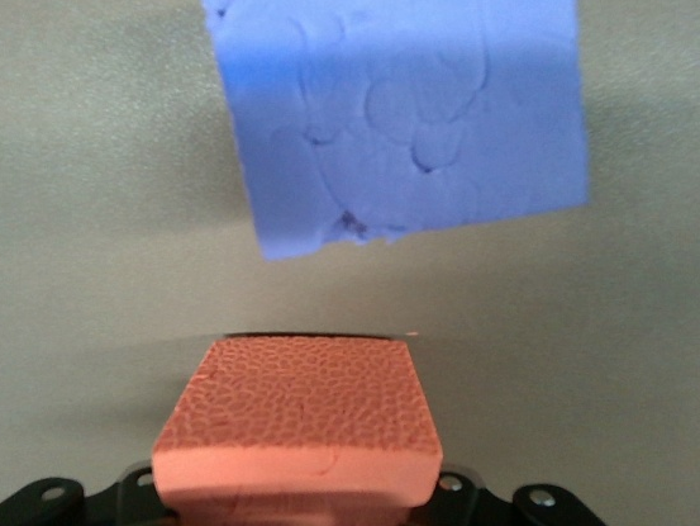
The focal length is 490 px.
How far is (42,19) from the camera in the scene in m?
0.132

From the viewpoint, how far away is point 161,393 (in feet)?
0.535

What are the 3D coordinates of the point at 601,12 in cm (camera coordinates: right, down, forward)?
(6.9, -6.9, 13.6)

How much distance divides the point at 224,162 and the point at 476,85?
0.274 ft

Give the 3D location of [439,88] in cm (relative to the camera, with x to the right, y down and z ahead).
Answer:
(1.5, -3.0, 8.4)

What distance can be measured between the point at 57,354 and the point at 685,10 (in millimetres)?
214

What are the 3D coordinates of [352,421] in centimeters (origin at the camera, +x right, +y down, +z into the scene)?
(0.1, 3.4, 10.5)

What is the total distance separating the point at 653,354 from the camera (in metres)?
0.164

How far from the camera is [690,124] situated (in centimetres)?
14.4

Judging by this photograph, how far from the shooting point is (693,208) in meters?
0.151

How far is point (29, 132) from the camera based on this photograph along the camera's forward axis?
14.0 cm

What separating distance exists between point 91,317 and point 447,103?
13.1 cm

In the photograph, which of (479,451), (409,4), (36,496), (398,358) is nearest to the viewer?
(409,4)

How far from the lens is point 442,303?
157 mm

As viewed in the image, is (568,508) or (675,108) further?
(675,108)

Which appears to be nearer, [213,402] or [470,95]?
[470,95]

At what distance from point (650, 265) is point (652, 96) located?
51mm

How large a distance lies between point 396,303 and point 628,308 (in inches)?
2.96

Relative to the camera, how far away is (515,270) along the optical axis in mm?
155

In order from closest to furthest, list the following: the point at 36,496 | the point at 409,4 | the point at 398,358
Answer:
the point at 409,4, the point at 36,496, the point at 398,358

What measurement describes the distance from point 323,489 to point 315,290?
0.226 feet

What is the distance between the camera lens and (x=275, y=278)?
0.154m

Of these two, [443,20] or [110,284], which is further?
[110,284]
